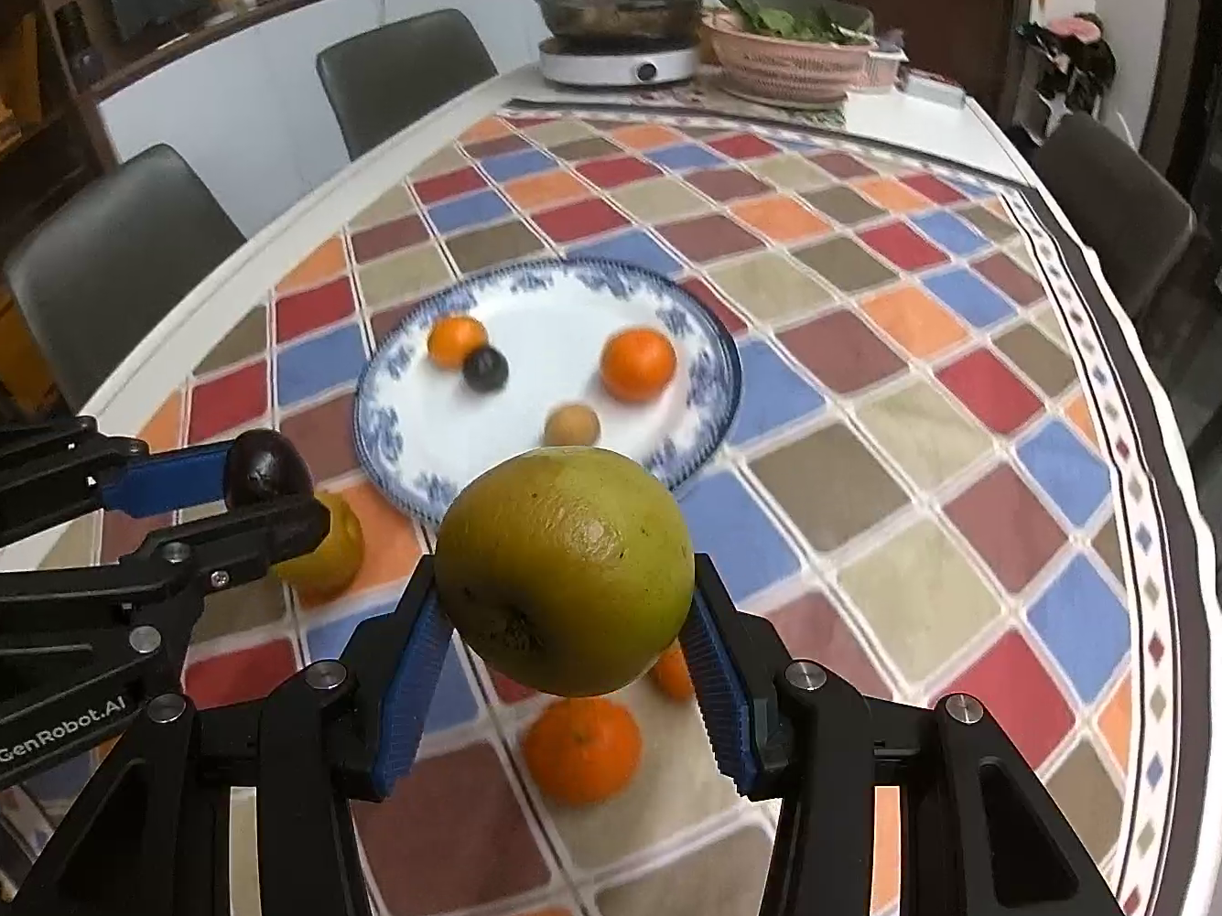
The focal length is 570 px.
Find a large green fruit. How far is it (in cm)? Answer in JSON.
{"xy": [563, 560], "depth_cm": 9.0}
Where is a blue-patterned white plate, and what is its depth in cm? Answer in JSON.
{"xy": [426, 432], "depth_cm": 29.7}
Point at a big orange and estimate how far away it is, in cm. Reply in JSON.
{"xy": [583, 746], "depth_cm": 16.1}
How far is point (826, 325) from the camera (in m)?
0.331
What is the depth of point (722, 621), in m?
0.093
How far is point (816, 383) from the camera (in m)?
0.298
